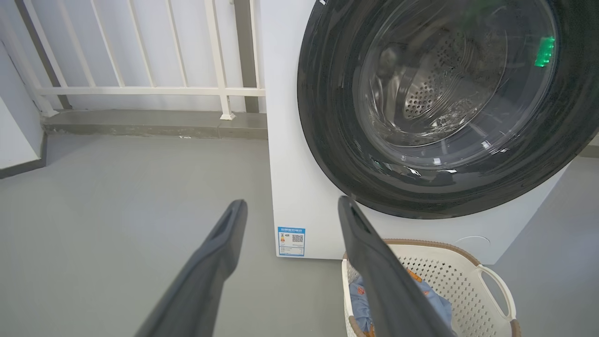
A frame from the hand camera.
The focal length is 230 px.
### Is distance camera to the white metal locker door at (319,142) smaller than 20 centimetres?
can't see any white metal locker door

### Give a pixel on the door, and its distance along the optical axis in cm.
(327,117), 35.8 centimetres

